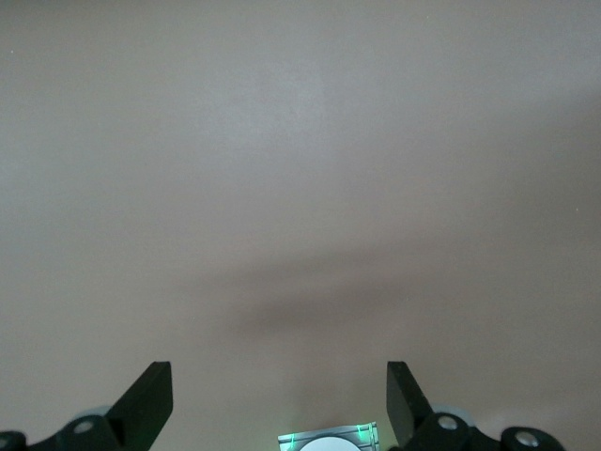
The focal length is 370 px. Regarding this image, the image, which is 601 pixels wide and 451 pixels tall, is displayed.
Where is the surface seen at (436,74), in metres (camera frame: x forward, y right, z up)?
(0.597, 0.219, 0.256)

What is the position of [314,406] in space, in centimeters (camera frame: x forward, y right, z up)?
(70.4, 2.1, -34.3)

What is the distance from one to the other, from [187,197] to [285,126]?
208mm

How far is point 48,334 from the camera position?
67.1 cm

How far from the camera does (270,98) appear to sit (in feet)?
1.974

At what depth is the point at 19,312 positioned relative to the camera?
0.663 metres

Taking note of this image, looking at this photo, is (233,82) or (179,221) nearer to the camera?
(233,82)

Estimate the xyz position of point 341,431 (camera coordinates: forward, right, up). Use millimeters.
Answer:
(715, 75, -399)

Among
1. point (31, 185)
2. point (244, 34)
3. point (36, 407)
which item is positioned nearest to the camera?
point (244, 34)

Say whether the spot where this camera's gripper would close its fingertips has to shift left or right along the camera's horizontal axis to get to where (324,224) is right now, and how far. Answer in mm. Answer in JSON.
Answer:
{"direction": "right", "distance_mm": 47}

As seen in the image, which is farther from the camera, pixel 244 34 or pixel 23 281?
pixel 23 281

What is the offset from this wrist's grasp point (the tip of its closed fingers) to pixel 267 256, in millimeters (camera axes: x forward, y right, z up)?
(487, -54, 13)

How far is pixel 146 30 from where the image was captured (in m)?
0.581

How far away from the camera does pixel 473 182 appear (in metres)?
0.630

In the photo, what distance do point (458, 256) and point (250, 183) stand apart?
0.393 metres

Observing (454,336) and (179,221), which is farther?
(454,336)

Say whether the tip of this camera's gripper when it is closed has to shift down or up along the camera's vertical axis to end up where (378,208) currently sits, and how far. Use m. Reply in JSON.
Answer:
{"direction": "up", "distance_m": 0.100}

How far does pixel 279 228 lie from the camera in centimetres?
64.2

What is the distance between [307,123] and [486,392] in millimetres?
612

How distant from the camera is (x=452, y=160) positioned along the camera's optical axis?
62.3 cm

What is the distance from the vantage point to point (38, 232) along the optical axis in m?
0.637

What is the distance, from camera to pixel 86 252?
0.645 metres

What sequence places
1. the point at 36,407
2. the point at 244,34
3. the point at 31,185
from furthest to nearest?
the point at 36,407, the point at 31,185, the point at 244,34

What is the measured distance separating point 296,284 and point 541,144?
49.0 cm

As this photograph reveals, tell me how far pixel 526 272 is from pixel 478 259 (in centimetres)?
9.4

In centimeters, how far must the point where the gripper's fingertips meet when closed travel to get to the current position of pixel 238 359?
56.3

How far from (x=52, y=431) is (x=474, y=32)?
1058mm
